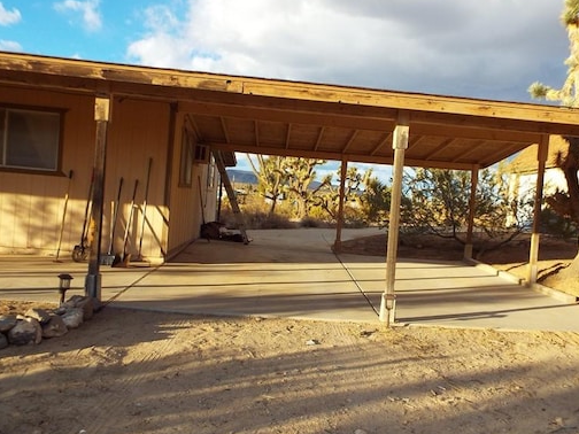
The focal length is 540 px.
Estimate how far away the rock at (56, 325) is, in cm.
506.6
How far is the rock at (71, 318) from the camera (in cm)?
537.1
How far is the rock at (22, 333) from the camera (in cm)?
478.1
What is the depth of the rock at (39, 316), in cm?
507.0
